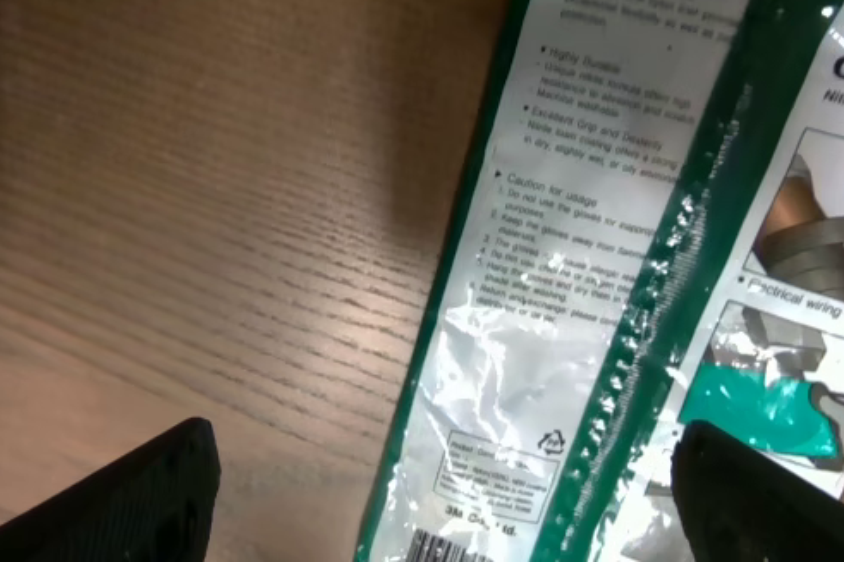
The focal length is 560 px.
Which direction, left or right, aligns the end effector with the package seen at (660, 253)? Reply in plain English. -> Relative to the gripper, the package seen at (660, 253) is on the right.
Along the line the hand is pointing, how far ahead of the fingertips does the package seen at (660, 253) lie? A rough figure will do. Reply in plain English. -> The along-axis distance from the fingertips to the package seen at (660, 253) works out to 7 cm.
